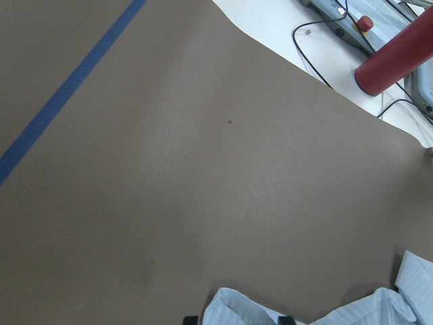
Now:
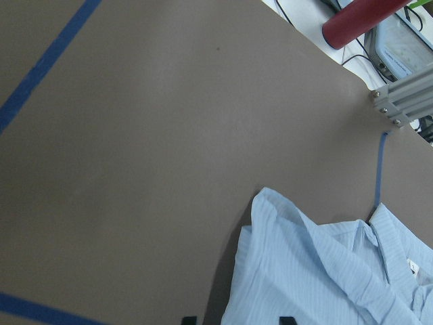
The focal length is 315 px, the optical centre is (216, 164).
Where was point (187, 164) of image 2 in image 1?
[189, 289]
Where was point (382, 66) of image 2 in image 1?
[429, 109]
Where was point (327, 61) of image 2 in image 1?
[368, 120]
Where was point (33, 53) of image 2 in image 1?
out of view
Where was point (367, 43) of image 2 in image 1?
[408, 85]
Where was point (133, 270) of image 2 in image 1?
out of view
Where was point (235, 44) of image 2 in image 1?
[251, 114]
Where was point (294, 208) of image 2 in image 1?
out of view
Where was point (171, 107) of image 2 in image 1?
[168, 210]
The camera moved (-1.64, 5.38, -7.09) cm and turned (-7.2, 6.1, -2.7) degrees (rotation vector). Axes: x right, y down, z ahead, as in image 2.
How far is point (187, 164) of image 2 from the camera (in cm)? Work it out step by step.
Match in image 1: (189, 289)
Lens distortion: small
With the camera's turn undone = (189, 289) rotated by (7.2, -6.1, 2.7) degrees = (152, 245)
Parallax in y = 245 - 164 = 81 px
Pixels from centre = 245 - 164 = 81 px
Depth = (focal length * move down - pixels from centre * move ahead) / parallax = (315 * 5.38 - 81 * (-7.09)) / 81 = (1694.7 - (-574.29)) / 81 = 2268.99 / 81 = 28.0 cm
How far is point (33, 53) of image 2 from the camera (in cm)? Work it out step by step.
Match in image 1: out of view, so can't triangulate
Depth ≈ 23.6 cm
